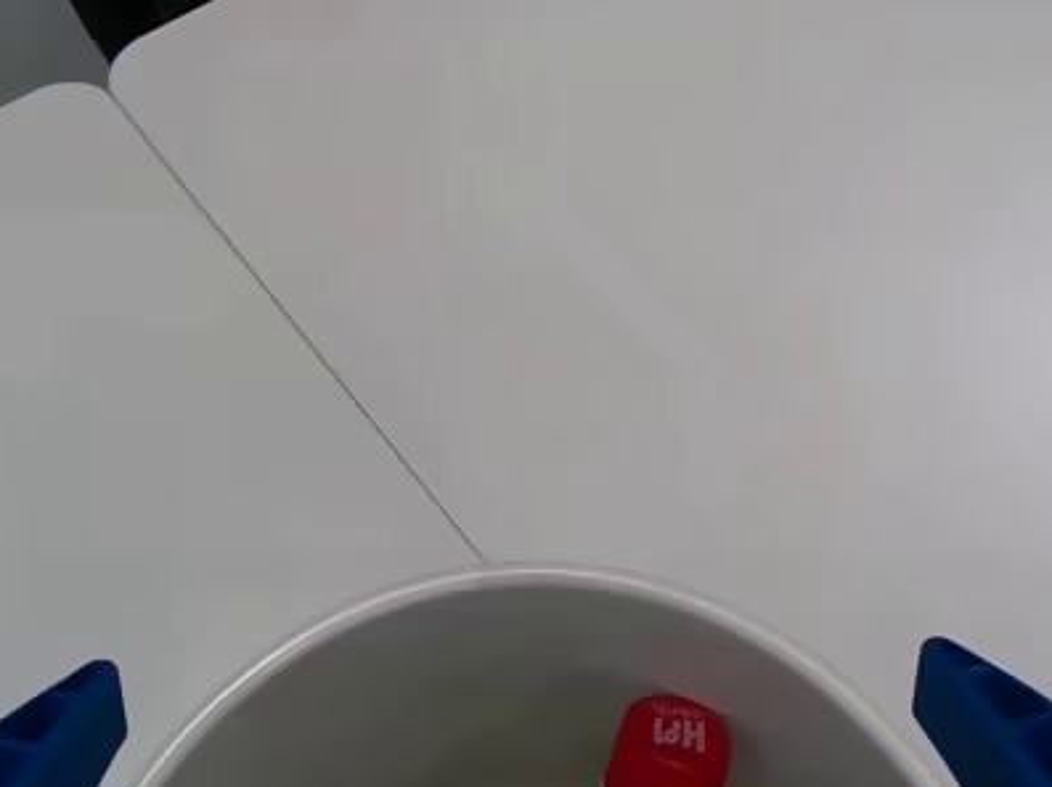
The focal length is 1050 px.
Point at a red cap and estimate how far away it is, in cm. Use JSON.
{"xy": [663, 764], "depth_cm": 27.0}
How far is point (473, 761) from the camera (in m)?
0.347
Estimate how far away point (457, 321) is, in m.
0.567
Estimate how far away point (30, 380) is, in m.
0.559
